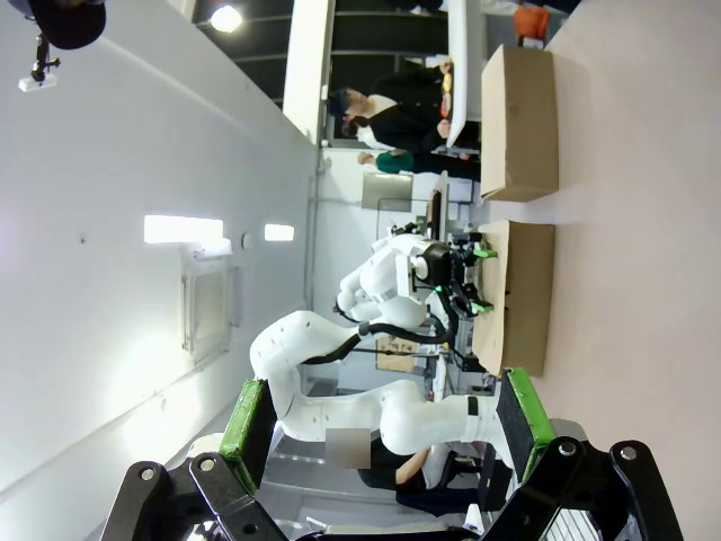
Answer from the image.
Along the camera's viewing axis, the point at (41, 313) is 1.3 metres out.
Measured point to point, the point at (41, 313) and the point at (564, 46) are 1.9 metres apart.
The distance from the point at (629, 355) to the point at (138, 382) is 2.3 metres.
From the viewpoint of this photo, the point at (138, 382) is 2.0 metres away.
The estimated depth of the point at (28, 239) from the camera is 1.3 metres.
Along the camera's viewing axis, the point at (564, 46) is 0.5 metres out.
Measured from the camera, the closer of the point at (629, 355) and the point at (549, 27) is the point at (629, 355).
